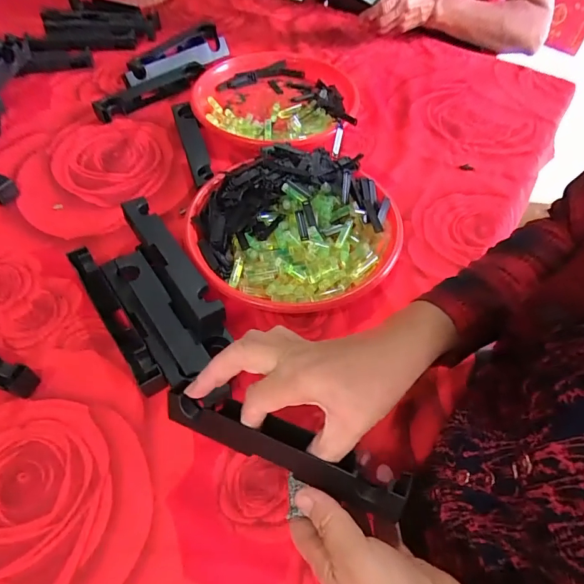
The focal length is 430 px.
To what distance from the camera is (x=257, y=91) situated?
74.5 centimetres

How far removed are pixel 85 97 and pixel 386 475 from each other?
0.706 meters

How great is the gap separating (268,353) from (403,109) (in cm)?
59.7

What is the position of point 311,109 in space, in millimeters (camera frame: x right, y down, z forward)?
(30, -287, 706)

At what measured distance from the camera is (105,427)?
1.296 ft

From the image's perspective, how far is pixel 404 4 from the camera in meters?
0.835

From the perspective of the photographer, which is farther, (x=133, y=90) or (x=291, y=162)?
(x=133, y=90)

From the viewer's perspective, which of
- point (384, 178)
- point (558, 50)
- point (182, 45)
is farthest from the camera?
point (558, 50)

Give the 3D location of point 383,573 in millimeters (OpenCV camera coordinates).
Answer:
(52, 159, 227)

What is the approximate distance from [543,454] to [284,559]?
0.215 m

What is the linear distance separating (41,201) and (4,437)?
31.8 centimetres

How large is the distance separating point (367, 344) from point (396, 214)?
27.6 cm

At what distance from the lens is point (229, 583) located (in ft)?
1.048

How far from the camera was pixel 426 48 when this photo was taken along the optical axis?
0.887 metres

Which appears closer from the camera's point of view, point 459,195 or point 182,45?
point 459,195

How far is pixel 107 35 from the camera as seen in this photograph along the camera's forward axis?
78.6cm

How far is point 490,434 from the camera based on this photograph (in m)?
0.332

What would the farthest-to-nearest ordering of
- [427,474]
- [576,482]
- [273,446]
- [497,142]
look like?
1. [497,142]
2. [427,474]
3. [273,446]
4. [576,482]

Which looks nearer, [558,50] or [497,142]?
[497,142]

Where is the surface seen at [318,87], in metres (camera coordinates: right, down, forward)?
(0.045, -0.347, 0.764)

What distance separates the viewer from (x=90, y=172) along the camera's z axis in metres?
0.603

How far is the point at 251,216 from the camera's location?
516mm

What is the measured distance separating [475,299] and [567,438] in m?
0.120
